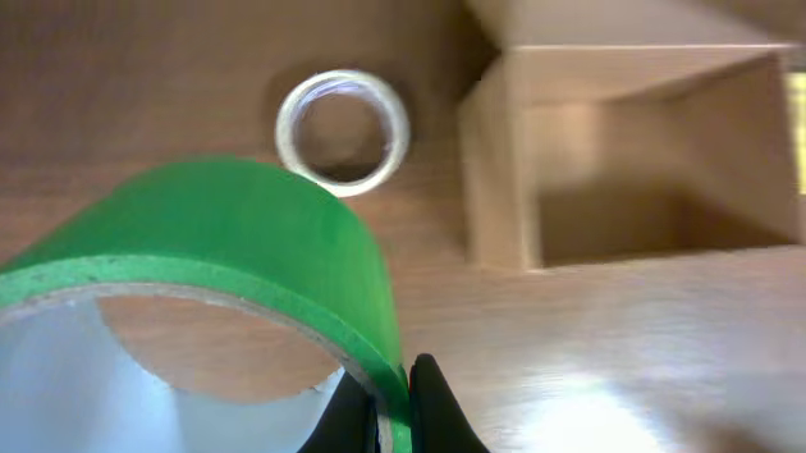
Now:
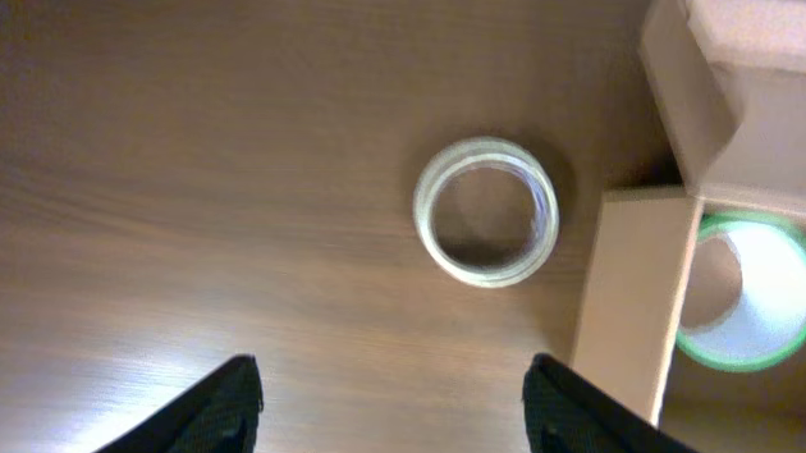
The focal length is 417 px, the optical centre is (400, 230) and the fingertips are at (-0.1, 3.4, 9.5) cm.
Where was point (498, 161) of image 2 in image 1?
[346, 87]
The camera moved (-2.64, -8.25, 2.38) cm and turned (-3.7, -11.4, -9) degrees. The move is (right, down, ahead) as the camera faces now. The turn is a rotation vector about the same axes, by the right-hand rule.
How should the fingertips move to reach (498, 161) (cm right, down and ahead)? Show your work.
Match in image 1: (346, 87)
Lens distortion: small
With the camera's turn undone = (346, 87) rotated by (3.7, 11.4, 9) degrees = (454, 56)
Disparity in y = 56 - 161 = -105 px
Pixels from centre = 56 - 230 = -174 px
Depth = (focal length * move down - pixels from centre * move ahead) / disparity = (417 * (-8.25) - (-174) * 2.38) / (-105) = (-3440.25 - (-414.12)) / (-105) = -3026.13 / (-105) = 28.8 cm
Right of the camera = (x - centre x) * depth / focal length = (498 - 400) * 28.8 / 417 = 6.8 cm
Down from the camera = (y - centre y) * depth / focal length = (161 - 230) * 28.8 / 417 = -4.8 cm
From the fingertips = (right, down, depth) - fingertips = (6.8, -4.8, 28.8) - (-0.1, 3.4, 9.5) = (6.9, -8.2, 19.3) cm
Would closing now pinch that exact spot? no
